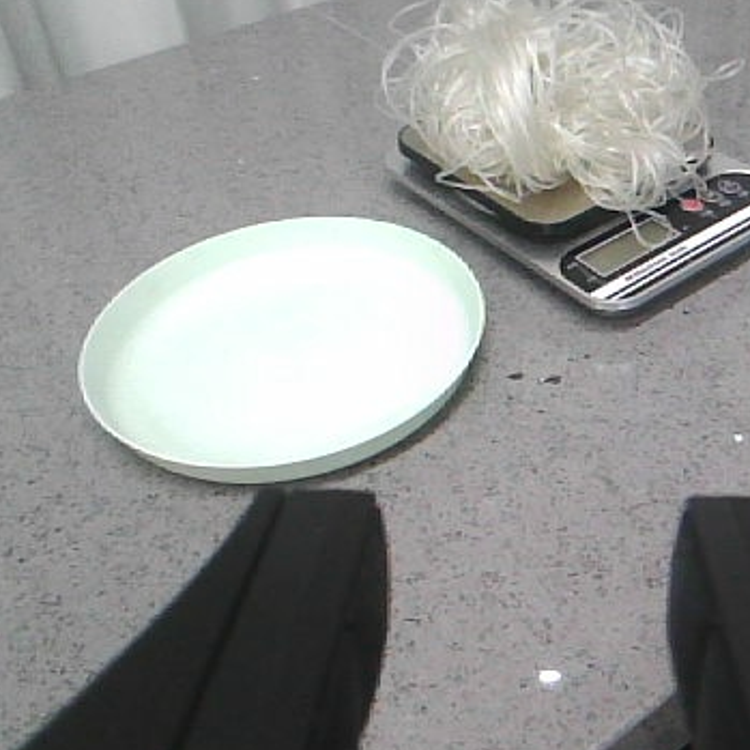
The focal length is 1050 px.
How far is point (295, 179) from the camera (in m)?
0.638
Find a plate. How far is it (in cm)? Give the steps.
Location: (291, 344)
Edge pixels: (84, 400), (482, 300)
Size in pixels = √((482 − 84)² + (400 − 300)²) = 410 px
Real size ≈ 17.9 cm
Depth = focal length × real size / size in pixels = 1050 × 17.9 / 410 = 45.8 cm
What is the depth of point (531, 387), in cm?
47.8
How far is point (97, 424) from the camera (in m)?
0.471
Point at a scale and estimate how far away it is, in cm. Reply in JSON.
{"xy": [615, 267], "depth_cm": 51.3}
